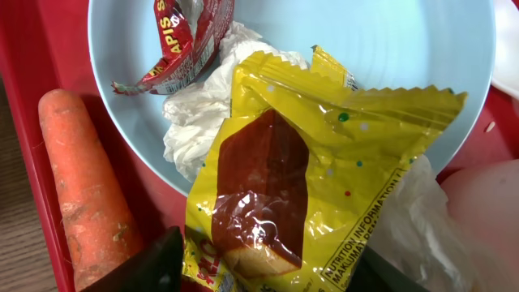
For the fingers to line up with the red wrapper, the hand should shift 22 millimetres to the left.
Reaching the white spoon means the fingers travel 126 millimetres to the right, 45 millimetres up and 64 millimetres forward.
To reach the orange carrot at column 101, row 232, the hand has to go left.
Right now, the round plate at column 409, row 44 is 127 millimetres from the gripper tips.
The orange carrot appears at a camera distance of 106 millimetres.
To bring the jaws onto the red wrapper vertically in the wrist view, the gripper should travel 67 millimetres up.
The forward offset of the red wrapper from the gripper's fingertips along the gripper's axis is 24 millimetres.
